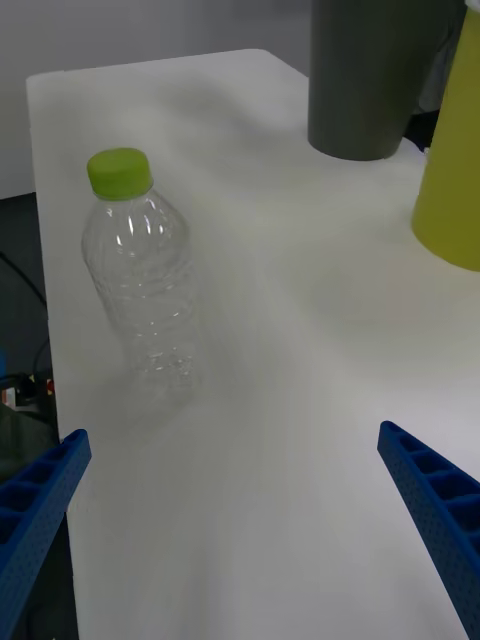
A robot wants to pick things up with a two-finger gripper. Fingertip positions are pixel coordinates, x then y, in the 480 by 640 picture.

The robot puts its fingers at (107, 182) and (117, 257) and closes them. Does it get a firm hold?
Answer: Yes

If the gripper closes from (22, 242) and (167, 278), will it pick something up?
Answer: No

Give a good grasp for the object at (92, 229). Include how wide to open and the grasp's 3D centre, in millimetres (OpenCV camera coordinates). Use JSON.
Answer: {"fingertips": [[59, 206], [196, 229]], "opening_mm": 82, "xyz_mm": [-60, -58, 214]}

